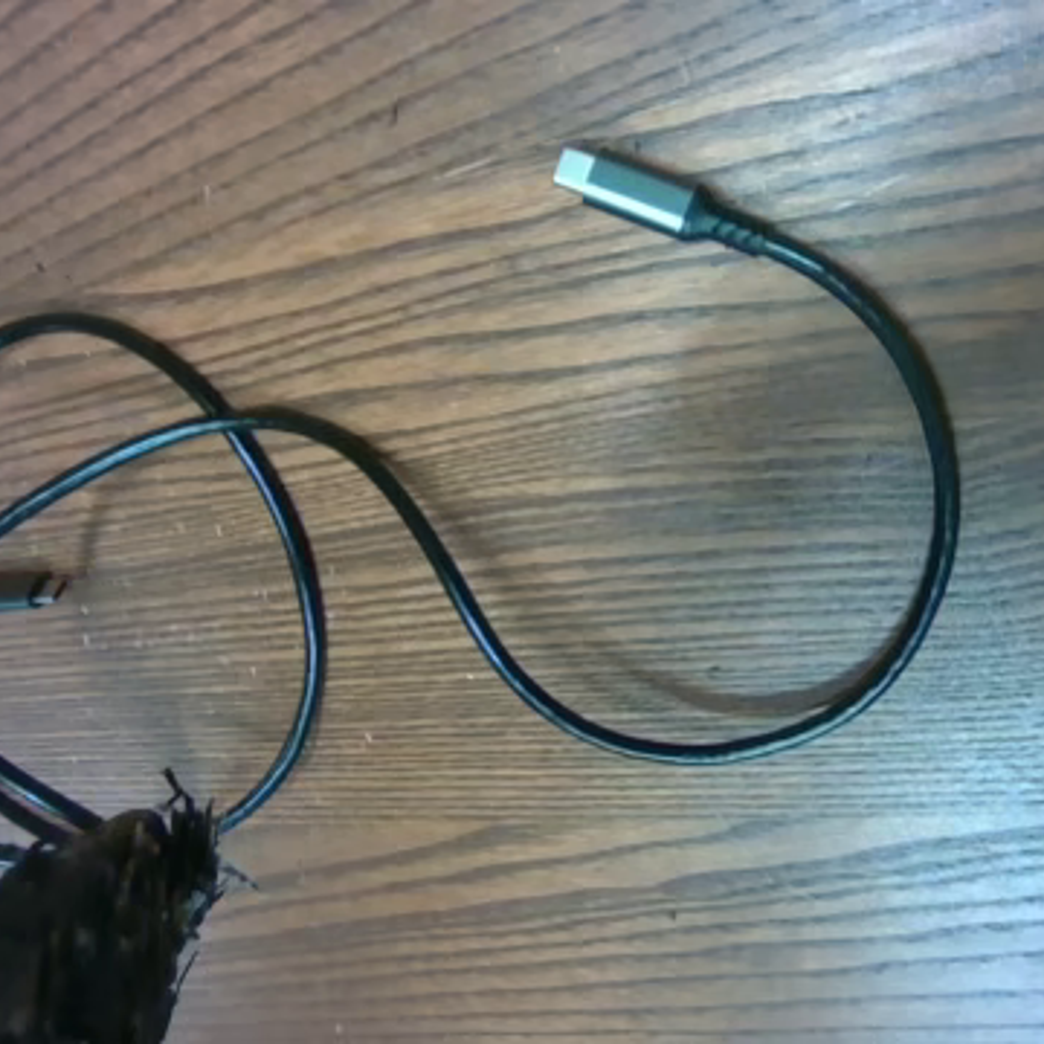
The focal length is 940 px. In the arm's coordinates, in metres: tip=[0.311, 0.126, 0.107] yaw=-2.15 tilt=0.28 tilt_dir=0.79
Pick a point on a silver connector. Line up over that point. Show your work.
Silver connector: pixel (622, 187)
Spot straight below the gripper: (821, 488)
Gap right in the image ≈ -0.041 m
Gap up in the image ≈ 0.061 m
Image right, in the arm's axes = (cos(yaw), sin(yaw)) = (cos(-2.15), sin(-2.15)) = (-0.547, -0.837)
Image up, in the arm's axes = (-sin(yaw), cos(yaw)) = (0.837, -0.547)
Move = gap right · image right + gap up · image up = -0.041 · (-0.547, -0.837) + 0.061 · (0.837, -0.547) = (0.073, 0.001) m
Target = tip + move = (0.311, 0.126) + (0.073, 0.001) = (0.384, 0.127) m
Length of the move = √(0.073² + 0.001²) = 0.073 m
Lined up already (within 0.02 m)? 0.073 ≥ 0.02, so no
